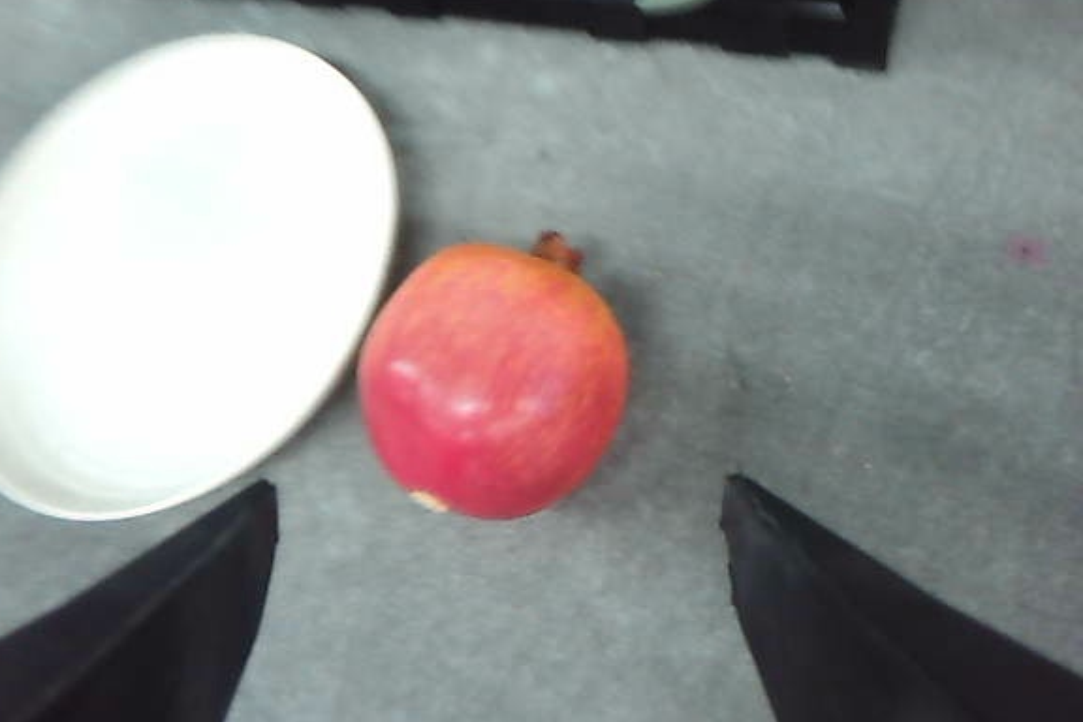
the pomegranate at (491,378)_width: 8 centimeters.
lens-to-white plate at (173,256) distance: 36 centimeters.
